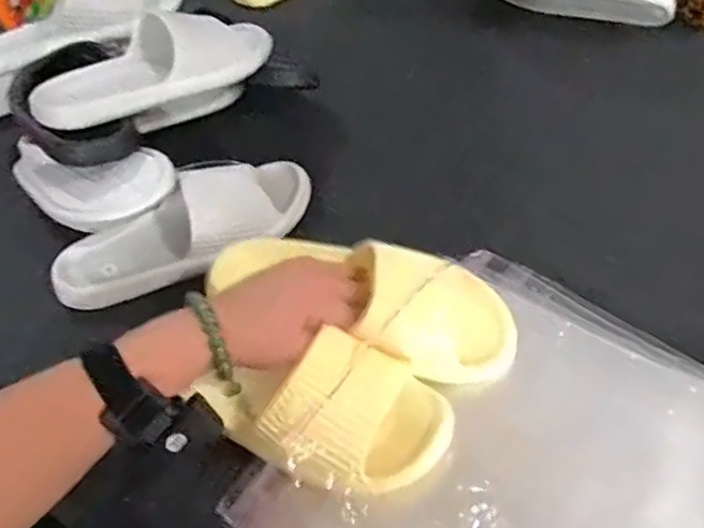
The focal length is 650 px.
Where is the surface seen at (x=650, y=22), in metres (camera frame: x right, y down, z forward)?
(0.383, -0.310, 0.810)

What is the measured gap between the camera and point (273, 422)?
45.7 cm

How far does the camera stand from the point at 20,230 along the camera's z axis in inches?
45.12

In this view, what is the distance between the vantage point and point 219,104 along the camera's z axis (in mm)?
772

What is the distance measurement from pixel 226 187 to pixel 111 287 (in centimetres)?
14.3

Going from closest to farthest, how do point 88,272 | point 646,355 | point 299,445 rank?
1. point 299,445
2. point 646,355
3. point 88,272

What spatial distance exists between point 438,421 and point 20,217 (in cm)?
92.0

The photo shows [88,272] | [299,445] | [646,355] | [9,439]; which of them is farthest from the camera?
[88,272]

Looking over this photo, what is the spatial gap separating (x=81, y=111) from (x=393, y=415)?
0.44m

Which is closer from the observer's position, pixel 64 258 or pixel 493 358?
pixel 493 358

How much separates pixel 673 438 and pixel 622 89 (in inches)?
22.26

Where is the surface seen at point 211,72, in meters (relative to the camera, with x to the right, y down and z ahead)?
(-0.145, -0.199, 0.690)

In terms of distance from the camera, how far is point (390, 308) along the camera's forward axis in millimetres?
490

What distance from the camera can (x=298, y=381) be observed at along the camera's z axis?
1.528 feet

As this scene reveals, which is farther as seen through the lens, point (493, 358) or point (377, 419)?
point (493, 358)

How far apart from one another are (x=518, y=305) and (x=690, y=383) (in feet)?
0.48

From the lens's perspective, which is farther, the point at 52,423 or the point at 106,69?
the point at 106,69

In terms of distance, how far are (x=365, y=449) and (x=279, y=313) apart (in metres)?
0.11

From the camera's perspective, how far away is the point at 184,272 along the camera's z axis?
0.64 metres

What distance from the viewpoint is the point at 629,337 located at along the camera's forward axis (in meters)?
0.53

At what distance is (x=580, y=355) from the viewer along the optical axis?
1.714ft

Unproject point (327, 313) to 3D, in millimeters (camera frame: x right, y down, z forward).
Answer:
(-18, 37, 490)

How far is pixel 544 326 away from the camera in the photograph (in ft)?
1.76
